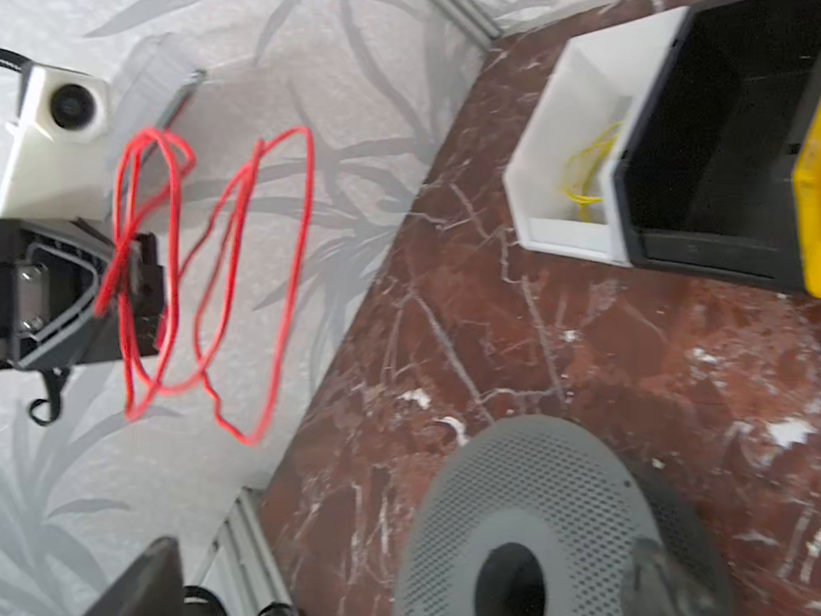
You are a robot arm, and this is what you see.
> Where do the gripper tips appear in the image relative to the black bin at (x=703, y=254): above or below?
The gripper tips appear below the black bin at (x=703, y=254) in the image.
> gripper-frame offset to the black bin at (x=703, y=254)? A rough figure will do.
The hand-frame displacement from the fingertips to the black bin at (x=703, y=254) is 20 centimeters to the right, 9 centimeters down and 26 centimeters forward.
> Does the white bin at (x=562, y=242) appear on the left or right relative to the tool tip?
For the white bin at (x=562, y=242), it's right.
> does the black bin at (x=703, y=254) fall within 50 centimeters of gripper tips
Yes.
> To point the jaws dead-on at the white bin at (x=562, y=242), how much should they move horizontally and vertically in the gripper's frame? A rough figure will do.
Move 15 centimeters to the right and 13 centimeters down.
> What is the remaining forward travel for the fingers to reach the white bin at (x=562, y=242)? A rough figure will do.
Still 36 centimeters.
